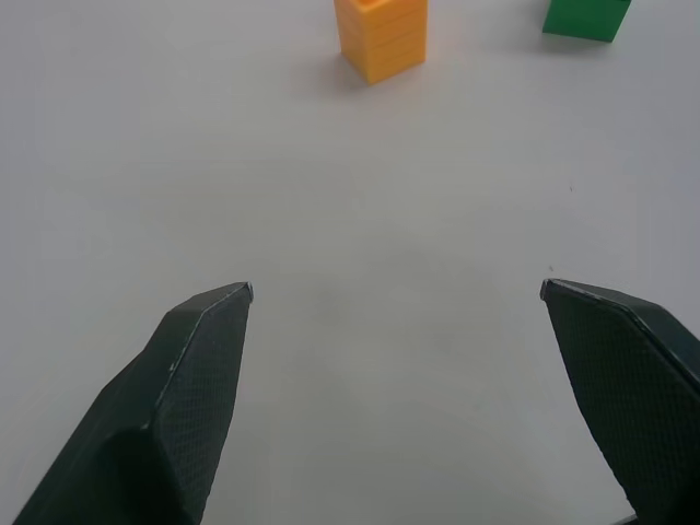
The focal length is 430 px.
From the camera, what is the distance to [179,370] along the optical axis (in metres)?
0.06

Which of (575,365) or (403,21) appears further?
(403,21)

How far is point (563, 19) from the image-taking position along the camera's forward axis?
0.655 feet

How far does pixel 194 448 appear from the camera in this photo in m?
0.06

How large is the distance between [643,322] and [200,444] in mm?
73

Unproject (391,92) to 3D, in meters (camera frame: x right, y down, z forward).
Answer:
(0.018, -0.077, 0.192)

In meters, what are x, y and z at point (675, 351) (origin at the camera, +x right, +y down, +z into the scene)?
(0.048, 0.013, 0.062)

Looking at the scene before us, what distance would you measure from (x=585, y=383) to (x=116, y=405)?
80 millimetres

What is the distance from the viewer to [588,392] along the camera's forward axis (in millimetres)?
80

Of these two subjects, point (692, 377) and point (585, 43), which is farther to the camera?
point (585, 43)

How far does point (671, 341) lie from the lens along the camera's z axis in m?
0.06

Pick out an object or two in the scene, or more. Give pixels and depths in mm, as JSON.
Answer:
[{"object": "orange-yellow cube", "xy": [382, 36], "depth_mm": 189}]

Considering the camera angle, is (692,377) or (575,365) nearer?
(692,377)

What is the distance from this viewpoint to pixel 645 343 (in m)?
0.07

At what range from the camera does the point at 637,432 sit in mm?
68

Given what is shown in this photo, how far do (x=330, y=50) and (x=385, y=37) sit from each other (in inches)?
1.42

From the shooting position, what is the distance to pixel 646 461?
0.215ft

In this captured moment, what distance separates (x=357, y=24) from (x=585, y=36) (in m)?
0.11
